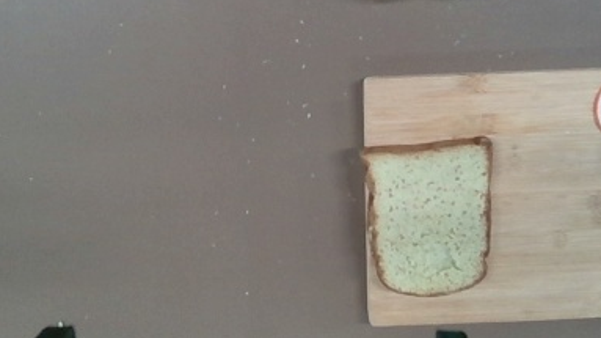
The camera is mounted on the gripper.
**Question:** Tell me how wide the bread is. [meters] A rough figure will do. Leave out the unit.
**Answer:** 0.11

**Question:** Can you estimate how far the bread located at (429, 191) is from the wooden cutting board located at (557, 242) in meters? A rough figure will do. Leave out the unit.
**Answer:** 0.14

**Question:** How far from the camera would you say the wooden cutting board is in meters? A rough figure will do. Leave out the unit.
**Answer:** 0.56

